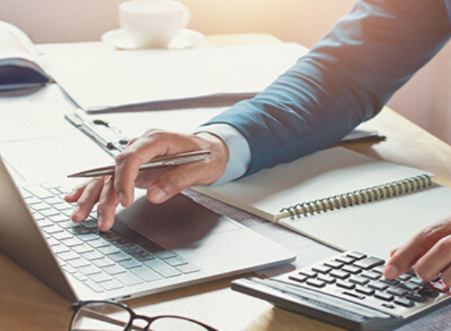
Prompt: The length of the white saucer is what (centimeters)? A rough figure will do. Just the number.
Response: 16

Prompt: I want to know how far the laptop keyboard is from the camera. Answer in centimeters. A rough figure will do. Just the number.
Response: 87

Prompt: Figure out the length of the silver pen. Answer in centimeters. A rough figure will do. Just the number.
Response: 13

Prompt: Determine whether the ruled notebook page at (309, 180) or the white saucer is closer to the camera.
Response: ruled notebook page

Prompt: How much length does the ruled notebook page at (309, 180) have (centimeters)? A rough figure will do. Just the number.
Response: 23

